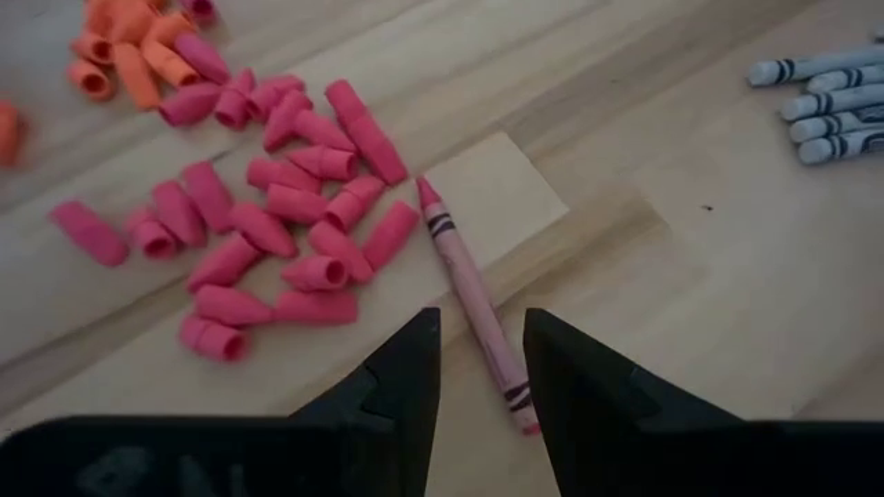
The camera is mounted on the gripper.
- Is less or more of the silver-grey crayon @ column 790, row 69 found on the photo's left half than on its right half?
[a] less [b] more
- [a] less
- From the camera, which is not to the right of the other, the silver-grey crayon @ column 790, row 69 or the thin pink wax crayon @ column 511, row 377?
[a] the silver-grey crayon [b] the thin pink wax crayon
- [b] the thin pink wax crayon
